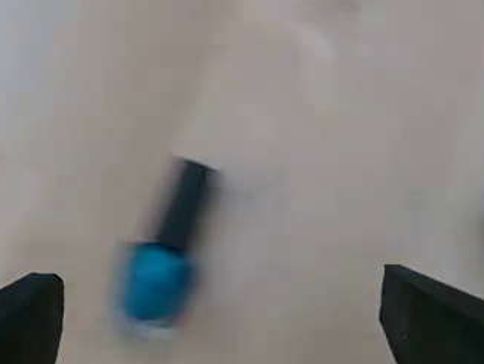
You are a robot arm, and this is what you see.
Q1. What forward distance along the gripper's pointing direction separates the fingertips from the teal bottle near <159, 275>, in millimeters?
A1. Depth-wise, along the approach, the teal bottle near <159, 275> lies in front of the fingers by 50 mm.

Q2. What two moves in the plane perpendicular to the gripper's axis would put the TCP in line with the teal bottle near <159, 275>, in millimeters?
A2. The in-plane displacement from the gripper axis to the teal bottle near <159, 275> amounts to 16 mm to the left and 26 mm down.

